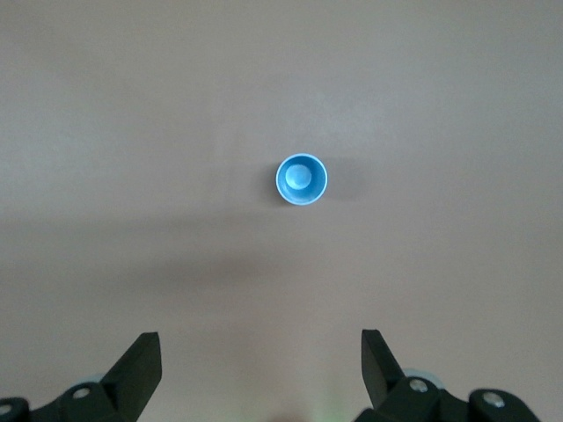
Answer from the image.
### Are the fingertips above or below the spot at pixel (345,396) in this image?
Above

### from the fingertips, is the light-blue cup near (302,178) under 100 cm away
Yes

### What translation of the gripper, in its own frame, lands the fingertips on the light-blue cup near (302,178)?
4.6 cm right, then 6.9 cm up, then 42.3 cm forward

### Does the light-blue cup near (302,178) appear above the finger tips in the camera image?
Yes

